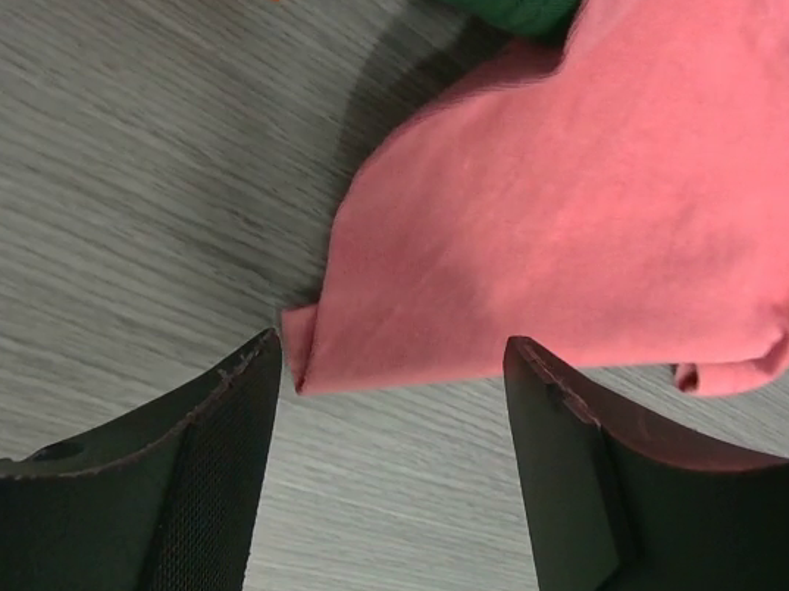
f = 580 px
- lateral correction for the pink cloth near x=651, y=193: Right.
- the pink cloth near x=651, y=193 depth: 17.7 cm.
